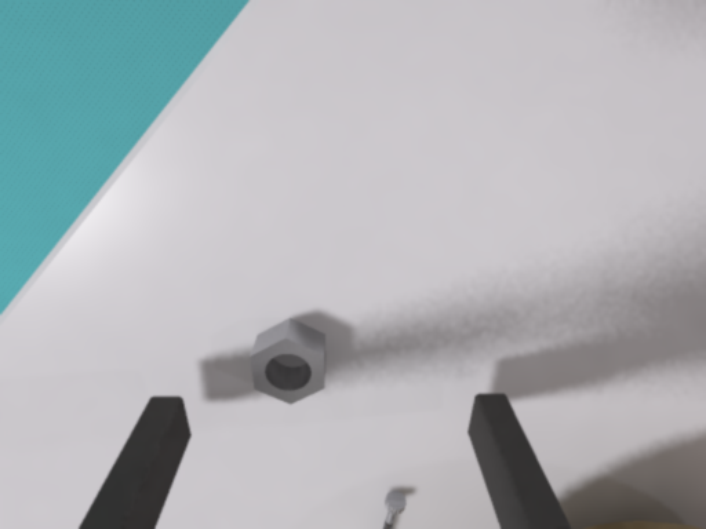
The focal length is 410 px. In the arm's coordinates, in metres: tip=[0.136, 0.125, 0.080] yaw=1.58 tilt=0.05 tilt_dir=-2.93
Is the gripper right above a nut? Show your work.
Nut: at (283, 375)
Spot straight below the gripper: (332, 387)
Gap right in the image ≈ -0.014 m
Gap up in the image ≈ 0.008 m
Image right, in the arm's axes = (cos(yaw), sin(yaw)) = (cos(1.58), sin(1.58)) = (-0.009, 1.000)
Image up, in the arm's axes = (-sin(yaw), cos(yaw)) = (-1.000, -0.009)
Move = gap right * image right + gap up * image up = -0.014 * (-0.009, 1.000) + 0.008 * (-1.000, -0.009) = (-0.008, -0.014) m
New position = tip + move = (0.136, 0.125) + (-0.008, -0.014) = (0.128, 0.111) m
Distance to move = sqrt((-0.008)^2 + (-0.014)^2) = 0.016 m
Lined up (within 0.02 m)? 0.016 < 0.02, so yes
